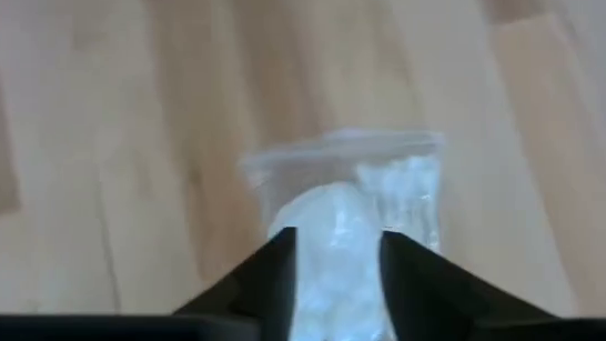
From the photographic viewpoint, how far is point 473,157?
17.8 centimetres

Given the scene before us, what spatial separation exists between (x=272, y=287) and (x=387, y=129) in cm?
13.2

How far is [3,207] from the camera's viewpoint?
0.190 meters

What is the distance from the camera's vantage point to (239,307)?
60 millimetres

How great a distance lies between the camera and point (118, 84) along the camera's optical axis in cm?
19.5

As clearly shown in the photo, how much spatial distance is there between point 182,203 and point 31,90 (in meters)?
0.107

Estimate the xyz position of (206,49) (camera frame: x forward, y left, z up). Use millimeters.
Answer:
(194, 51, 65)

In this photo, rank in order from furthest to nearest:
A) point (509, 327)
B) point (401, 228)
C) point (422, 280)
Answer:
point (401, 228) > point (422, 280) > point (509, 327)

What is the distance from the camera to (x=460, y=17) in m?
0.187

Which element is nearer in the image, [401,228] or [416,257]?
[416,257]

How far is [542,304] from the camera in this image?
16.7 centimetres

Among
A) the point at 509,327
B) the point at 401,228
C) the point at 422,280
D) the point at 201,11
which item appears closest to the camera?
the point at 509,327

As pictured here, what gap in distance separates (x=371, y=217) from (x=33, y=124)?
18.6 cm

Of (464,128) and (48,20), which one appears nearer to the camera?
(464,128)

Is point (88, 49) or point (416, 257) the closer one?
point (416, 257)

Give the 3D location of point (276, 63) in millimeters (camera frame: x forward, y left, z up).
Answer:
(190, 14, 56)

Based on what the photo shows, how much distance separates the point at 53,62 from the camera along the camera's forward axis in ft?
0.652

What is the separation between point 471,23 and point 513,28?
2.1 centimetres

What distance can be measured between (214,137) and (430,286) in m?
0.143

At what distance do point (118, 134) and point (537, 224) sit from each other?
0.714 feet

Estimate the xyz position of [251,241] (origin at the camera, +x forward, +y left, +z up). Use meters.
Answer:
(0.180, 0.026, -0.036)

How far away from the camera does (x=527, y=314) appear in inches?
2.27

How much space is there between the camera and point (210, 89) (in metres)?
0.191
